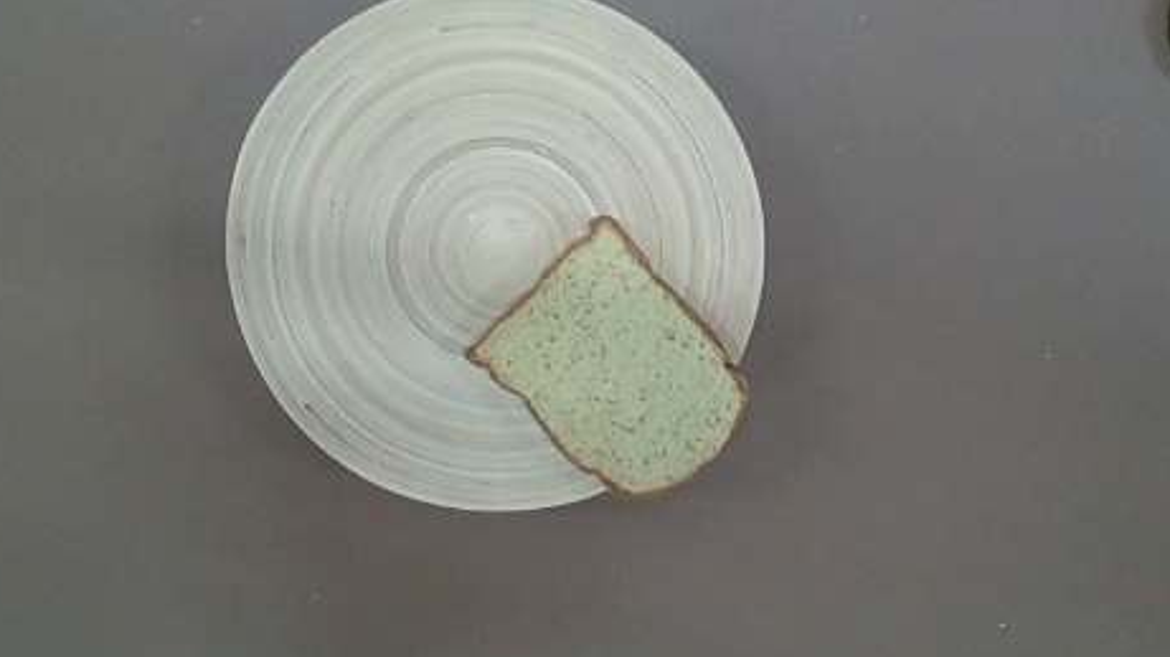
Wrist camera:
Can you tell whether the bread at pixel (607,356) is broader than 300 millimetres?

No

